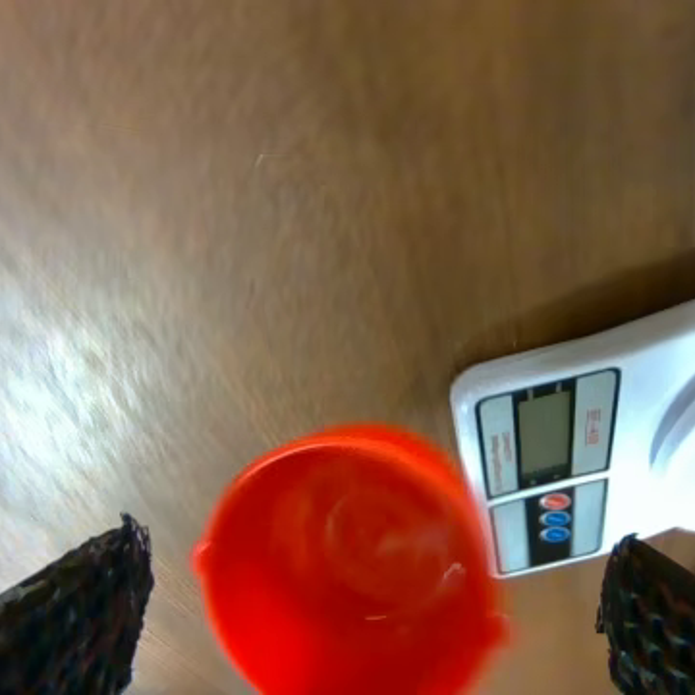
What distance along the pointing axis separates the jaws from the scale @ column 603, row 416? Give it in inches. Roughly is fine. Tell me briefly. The approach-axis offset between the TCP and the scale @ column 603, row 416 is 6 in.
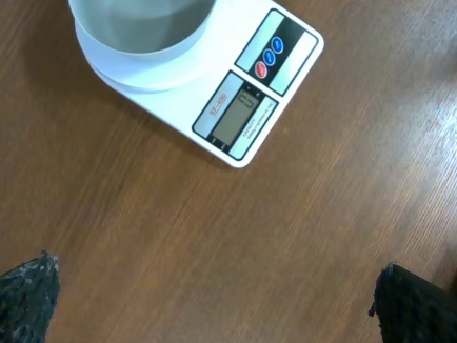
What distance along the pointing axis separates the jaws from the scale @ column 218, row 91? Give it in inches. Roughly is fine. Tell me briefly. The approach-axis offset between the TCP and the scale @ column 218, row 91 is 10 in.
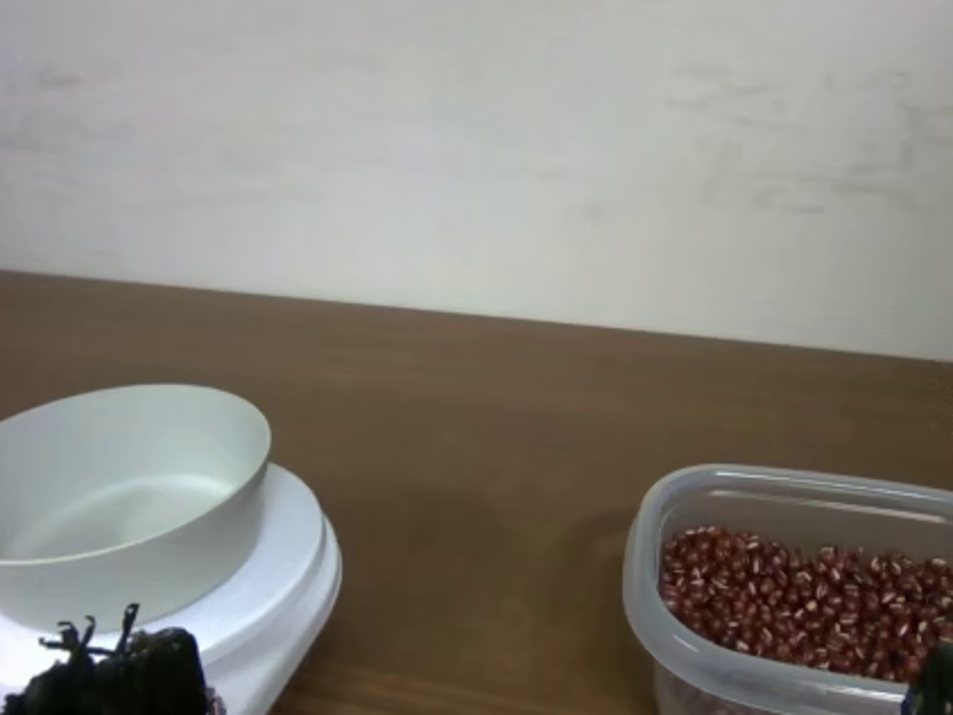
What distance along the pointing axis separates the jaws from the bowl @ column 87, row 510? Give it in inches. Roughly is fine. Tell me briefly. The approach-axis offset between the TCP and the bowl @ column 87, row 510 is 8 in.
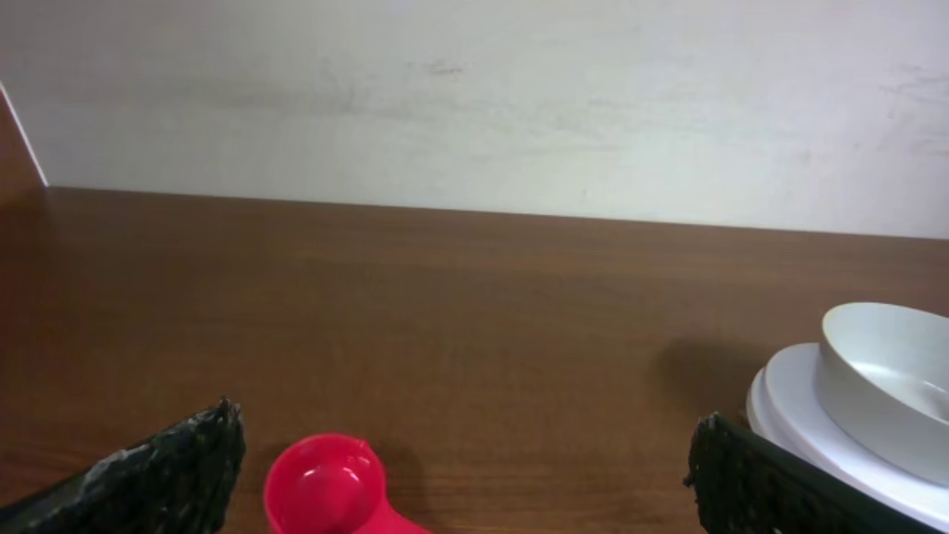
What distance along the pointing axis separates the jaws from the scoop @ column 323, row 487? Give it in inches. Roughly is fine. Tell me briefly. The approach-axis offset between the TCP and the scoop @ column 323, row 487 is 4 in.
